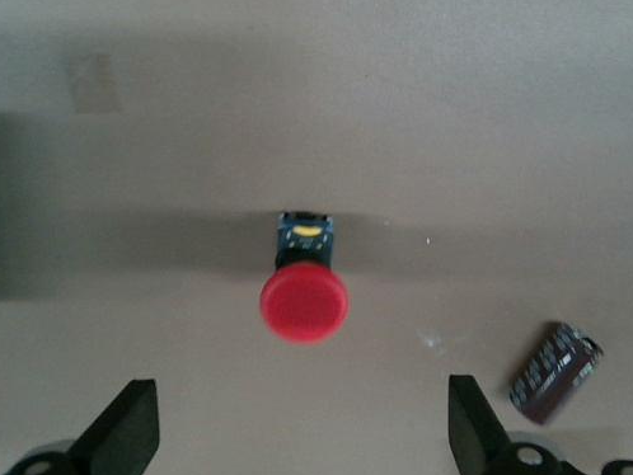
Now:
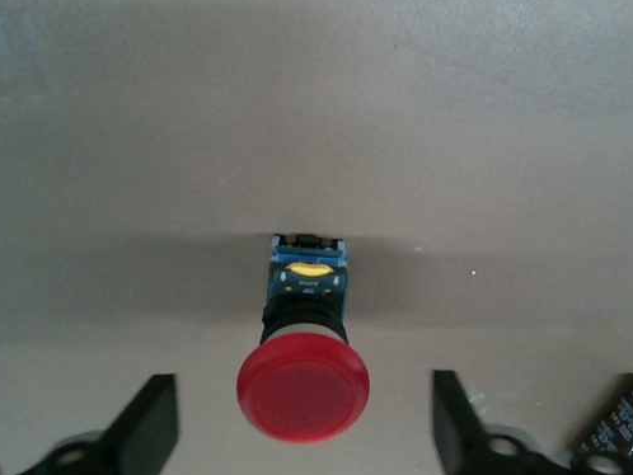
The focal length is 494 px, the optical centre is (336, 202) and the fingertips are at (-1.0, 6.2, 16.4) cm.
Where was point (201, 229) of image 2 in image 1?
[226, 207]
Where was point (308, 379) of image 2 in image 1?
[307, 294]
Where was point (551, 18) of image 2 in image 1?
[474, 56]
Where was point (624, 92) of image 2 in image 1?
[530, 107]
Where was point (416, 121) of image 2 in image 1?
[382, 129]
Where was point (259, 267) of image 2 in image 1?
[269, 236]
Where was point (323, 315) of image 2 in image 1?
[317, 260]
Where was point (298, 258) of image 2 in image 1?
[298, 224]
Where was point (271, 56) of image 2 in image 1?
[278, 84]
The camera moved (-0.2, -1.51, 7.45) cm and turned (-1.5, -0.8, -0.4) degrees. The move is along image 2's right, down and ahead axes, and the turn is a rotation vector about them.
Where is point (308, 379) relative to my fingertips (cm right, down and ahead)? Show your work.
In image 1: (307, 294)
Lens distortion: small
With the camera's turn undone = (307, 294) rotated by (1.5, 0.8, 0.4) degrees = (313, 280)
Shift in y = 280 - 379 = -99 px
Pixels from centre = 280 - 202 = 78 px
Depth = (focal length · move down - pixels from centre · move ahead) / shift = (494 · (-1.51) - 78 · 7.45) / (-99) = (-745.94 - 581.1) / (-99) = -1327.04 / (-99) = 13.4 cm
Right of the camera = (x - centre x) · depth / focal length = (308 - 336) · 13.4 / 494 = -0.8 cm
Down from the camera = (y - centre y) · depth / focal length = (379 - 202) · 13.4 / 494 = 4.8 cm
From the fingertips = (right, down, depth) - fingertips = (-0.8, 4.8, 13.4) - (-1.0, 6.2, 16.4) = (0.2, -1.4, -3.0) cm
Would the fingertips close on that exact spot? maybe
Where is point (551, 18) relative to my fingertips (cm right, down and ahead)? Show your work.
In image 1: (474, 56)
Lens distortion: small
With the camera's turn undone = (474, 56) rotated by (1.5, 0.8, 0.4) degrees = (484, 42)
Shift in x = 484 - 551 = -67 px
Pixels from centre = 484 - 336 = 148 px
Depth = (focal length · move right - pixels from centre · move ahead) / shift = (494 · (-0.2) - 148 · 7.45) / (-67) = (-98.8 - 1102.6) / (-67) = -1201.4 / (-67) = 17.9 cm
Right of the camera = (x - centre x) · depth / focal length = (551 - 336) · 17.9 / 494 = 7.8 cm
Down from the camera = (y - centre y) · depth / focal length = (18 - 202) · 17.9 / 494 = -6.7 cm
From the fingertips = (right, down, depth) - fingertips = (7.8, -6.7, 17.9) - (-1.0, 6.2, 16.4) = (8.8, -12.9, 1.5) cm
Would the fingertips close on that exact spot? no
